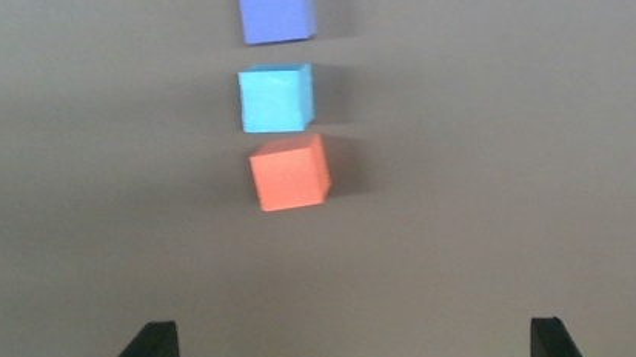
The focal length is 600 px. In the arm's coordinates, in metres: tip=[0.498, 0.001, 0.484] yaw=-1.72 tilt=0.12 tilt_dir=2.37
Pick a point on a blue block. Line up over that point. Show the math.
Blue block: at (274, 99)
Where the gripper would land: (411, 72)
Gap right in the image ≈ -0.130 m
Gap up in the image ≈ -0.016 m
Image right, in the arm's axes = (cos(yaw), sin(yaw)) = (cos(-1.72), sin(-1.72)) = (-0.149, -0.989)
Image up, in the arm's axes = (-sin(yaw), cos(yaw)) = (0.989, -0.149)
Move = gap right × image right + gap up × image up = -0.130 × (-0.149, -0.989) + (-0.016) × (0.989, -0.149) = (0.004, 0.131) m
Target = tip + move = (0.498, 0.001) + (0.004, 0.131) = (0.502, 0.132) m
Length of the move = √(0.004² + 0.131²) = 0.131 m
Already lined up (within 0.02 m)? 0.131 ≥ 0.02, so no
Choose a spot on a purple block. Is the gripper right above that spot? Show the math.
Purple block: at (274, 10)
Where the gripper would land: (411, 72)
Gap right in the image ≈ -0.126 m
Gap up in the image ≈ 0.070 m
Image right, in the arm's axes = (cos(yaw), sin(yaw)) = (cos(-1.72), sin(-1.72)) = (-0.149, -0.989)
Image up, in the arm's axes = (-sin(yaw), cos(yaw)) = (0.989, -0.149)
Move = gap right × image right + gap up × image up = -0.126 × (-0.149, -0.989) + 0.070 × (0.989, -0.149) = (0.088, 0.114) m
Target = tip + move = (0.498, 0.001) + (0.088, 0.114) = (0.586, 0.115) m
Length of the move = √(0.088² + 0.114²) = 0.144 m
Lined up (within 0.02 m)? 0.144 ≥ 0.02, so no
